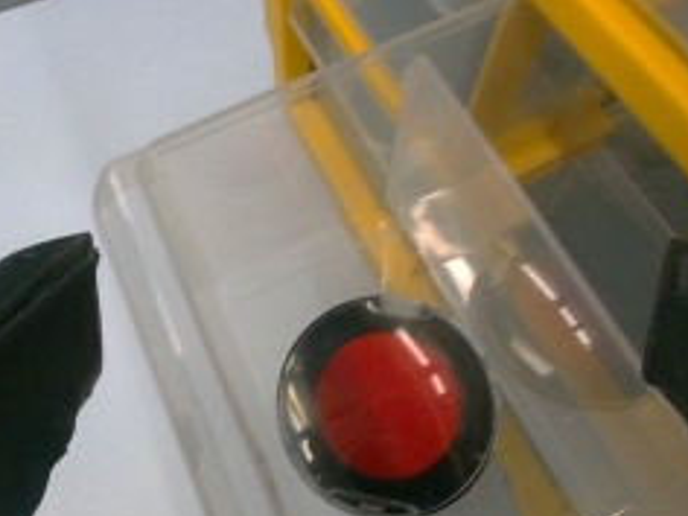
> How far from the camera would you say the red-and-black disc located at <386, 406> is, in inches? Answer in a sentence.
The depth of the red-and-black disc located at <386, 406> is 6.8 in.
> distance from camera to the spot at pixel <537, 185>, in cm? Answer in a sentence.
From the viewpoint of this photo, the spot at pixel <537, 185> is 22.5 cm away.
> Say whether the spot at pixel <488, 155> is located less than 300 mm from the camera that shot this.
Yes
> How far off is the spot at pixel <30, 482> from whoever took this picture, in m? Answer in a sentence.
The spot at pixel <30, 482> appears at a camera distance of 0.071 m.
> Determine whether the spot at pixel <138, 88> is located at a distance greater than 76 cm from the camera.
No
